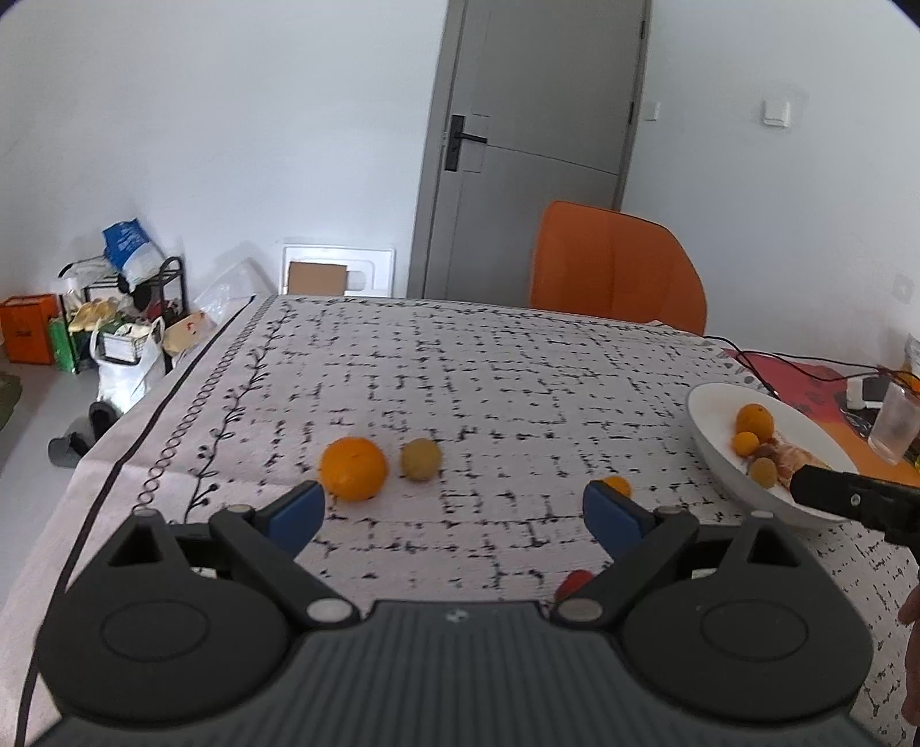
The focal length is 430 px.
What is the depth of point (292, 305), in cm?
49.1
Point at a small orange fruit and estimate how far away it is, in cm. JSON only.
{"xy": [352, 465], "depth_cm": 22.9}
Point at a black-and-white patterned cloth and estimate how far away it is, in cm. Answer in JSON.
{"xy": [535, 405], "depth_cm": 35.6}
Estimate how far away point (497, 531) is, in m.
0.237
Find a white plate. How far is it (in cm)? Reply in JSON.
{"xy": [713, 405], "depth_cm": 36.0}
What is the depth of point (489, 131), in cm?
147.9
